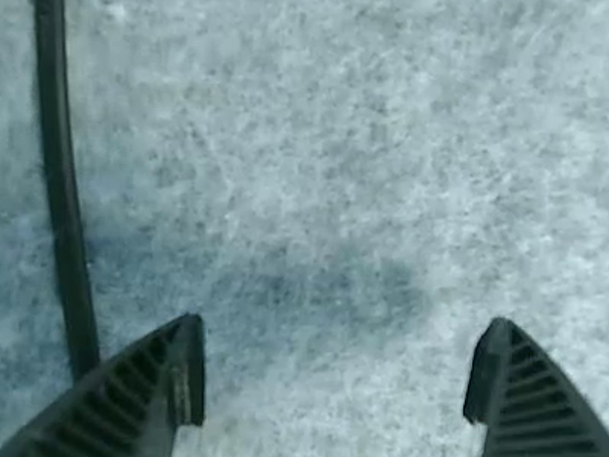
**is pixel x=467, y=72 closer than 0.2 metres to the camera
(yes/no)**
yes

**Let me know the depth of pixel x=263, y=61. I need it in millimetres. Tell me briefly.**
The depth of pixel x=263, y=61 is 131 millimetres.

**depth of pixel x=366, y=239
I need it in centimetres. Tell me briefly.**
In camera coordinates, pixel x=366, y=239 has a depth of 13.5 centimetres.

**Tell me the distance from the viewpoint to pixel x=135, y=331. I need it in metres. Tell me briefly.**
Pixel x=135, y=331 is at a depth of 0.130 metres.

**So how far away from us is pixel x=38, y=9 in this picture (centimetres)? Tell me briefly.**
The distance from the camera to pixel x=38, y=9 is 12.2 centimetres.

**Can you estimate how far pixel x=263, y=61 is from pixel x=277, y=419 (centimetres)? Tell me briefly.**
Between pixel x=277, y=419 and pixel x=263, y=61, the distance is 7.0 centimetres.

